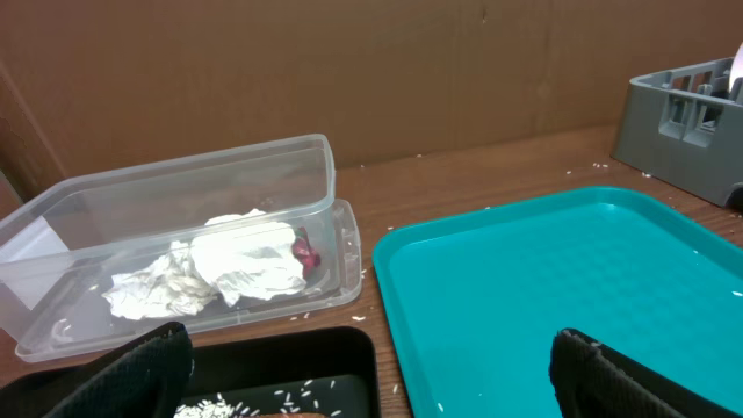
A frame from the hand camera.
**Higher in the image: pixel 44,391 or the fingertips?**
the fingertips

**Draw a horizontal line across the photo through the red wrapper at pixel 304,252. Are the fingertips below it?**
yes

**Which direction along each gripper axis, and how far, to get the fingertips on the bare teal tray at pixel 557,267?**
right: 17.1 centimetres, down: 12.8 centimetres, forward: 21.8 centimetres

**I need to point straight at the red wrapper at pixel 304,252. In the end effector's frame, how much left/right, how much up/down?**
left: 6.1 centimetres, down: 11.0 centimetres

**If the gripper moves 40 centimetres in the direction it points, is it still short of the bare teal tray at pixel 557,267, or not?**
no

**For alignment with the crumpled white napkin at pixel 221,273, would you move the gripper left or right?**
left

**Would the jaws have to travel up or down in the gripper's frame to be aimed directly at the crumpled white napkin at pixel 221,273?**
down

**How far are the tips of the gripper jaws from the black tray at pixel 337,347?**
18.7 centimetres

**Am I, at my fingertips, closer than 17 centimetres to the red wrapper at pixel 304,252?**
no

